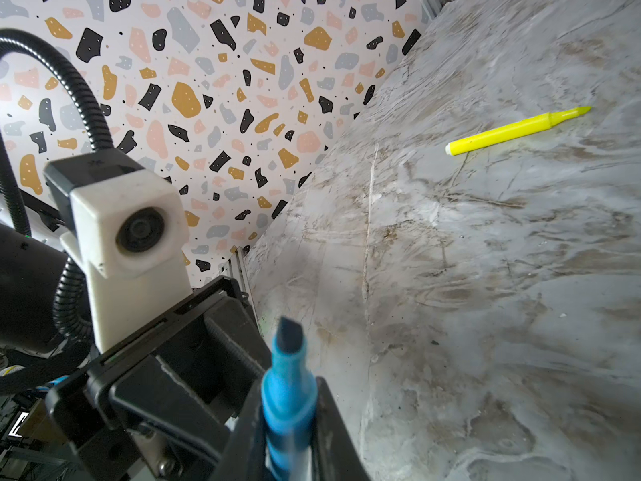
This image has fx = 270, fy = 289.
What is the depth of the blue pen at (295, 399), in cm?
6.5
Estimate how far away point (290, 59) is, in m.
0.610
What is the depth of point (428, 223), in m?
0.317
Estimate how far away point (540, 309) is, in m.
0.202
